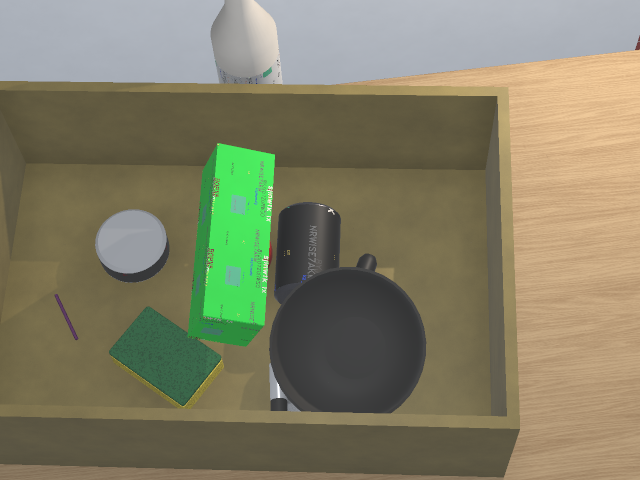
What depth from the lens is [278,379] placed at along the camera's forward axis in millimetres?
1348

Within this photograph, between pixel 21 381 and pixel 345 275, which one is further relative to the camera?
pixel 21 381

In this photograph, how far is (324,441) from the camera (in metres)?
1.313

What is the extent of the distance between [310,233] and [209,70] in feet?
2.444

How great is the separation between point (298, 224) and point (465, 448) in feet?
1.080

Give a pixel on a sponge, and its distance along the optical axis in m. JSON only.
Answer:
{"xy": [166, 359], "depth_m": 1.444}

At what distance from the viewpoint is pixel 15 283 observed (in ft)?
5.016

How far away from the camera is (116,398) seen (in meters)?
1.459

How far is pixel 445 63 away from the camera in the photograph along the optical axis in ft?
7.191

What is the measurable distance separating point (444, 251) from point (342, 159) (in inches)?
6.69

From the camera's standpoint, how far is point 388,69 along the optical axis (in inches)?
86.17

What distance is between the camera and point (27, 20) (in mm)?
1959

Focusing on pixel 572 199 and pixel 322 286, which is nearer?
pixel 322 286

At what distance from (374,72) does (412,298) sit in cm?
77.7

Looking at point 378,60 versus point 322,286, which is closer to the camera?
point 322,286

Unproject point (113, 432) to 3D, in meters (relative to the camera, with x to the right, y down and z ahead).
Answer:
(-0.213, 0.198, 1.312)

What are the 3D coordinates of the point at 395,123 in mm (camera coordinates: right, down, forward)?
(88, -136, 1486)

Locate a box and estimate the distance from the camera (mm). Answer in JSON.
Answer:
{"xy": [232, 246], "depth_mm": 1371}

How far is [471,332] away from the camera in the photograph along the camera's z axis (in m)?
1.480
